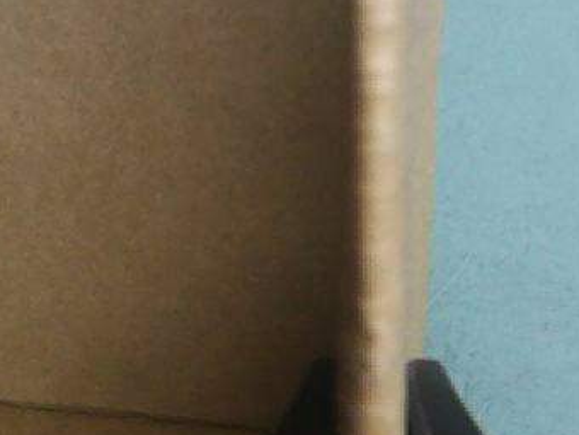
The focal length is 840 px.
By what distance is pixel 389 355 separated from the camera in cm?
8.2

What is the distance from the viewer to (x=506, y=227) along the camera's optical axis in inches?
13.03

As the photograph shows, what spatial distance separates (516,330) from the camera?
0.32 metres

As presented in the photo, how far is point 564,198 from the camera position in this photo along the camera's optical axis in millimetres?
333

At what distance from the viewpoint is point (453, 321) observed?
325 mm

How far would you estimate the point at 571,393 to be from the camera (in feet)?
1.05

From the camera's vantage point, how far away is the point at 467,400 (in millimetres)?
319

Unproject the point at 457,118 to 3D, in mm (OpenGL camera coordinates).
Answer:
(68, 40, -339)

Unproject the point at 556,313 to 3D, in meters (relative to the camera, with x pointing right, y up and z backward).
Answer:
(0.105, -0.038, -0.325)

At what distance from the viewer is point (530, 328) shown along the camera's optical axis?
0.32 m

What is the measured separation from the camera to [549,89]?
0.34 meters
